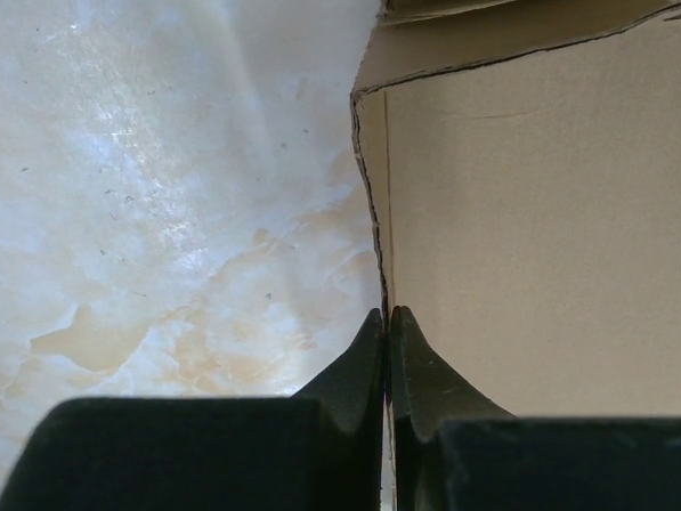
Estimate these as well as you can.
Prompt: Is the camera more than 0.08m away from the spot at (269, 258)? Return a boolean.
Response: True

